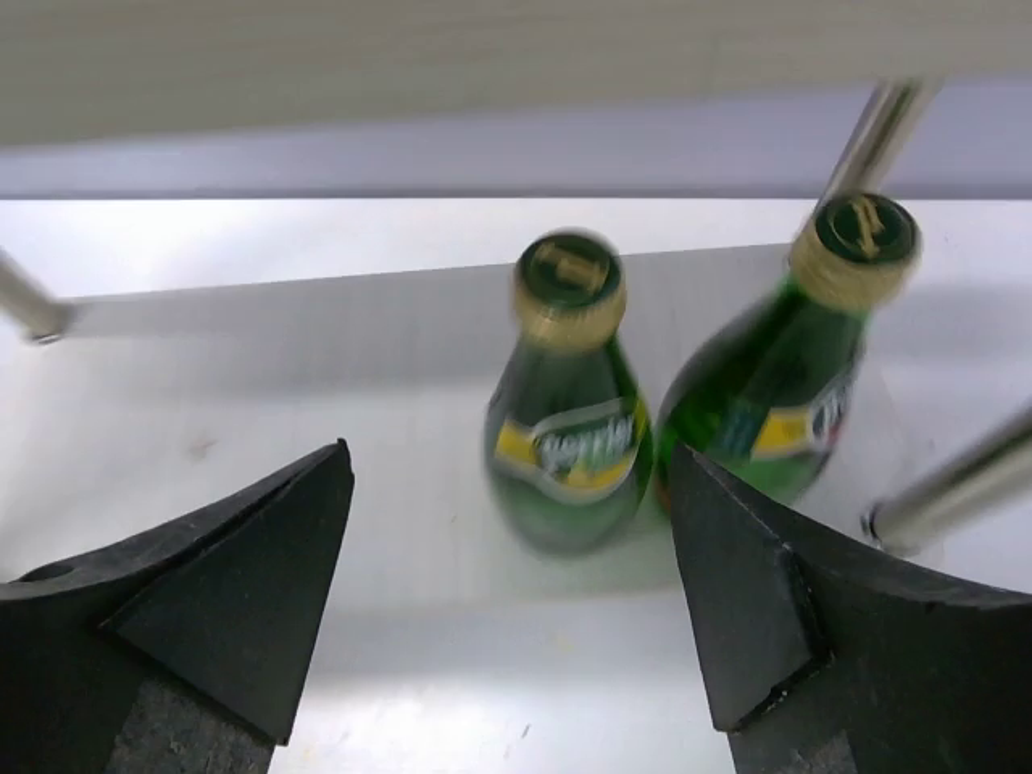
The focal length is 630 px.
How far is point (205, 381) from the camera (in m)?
0.356
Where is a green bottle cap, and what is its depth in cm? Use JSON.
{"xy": [568, 282], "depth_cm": 15.0}
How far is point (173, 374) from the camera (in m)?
0.359
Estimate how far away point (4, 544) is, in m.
0.315
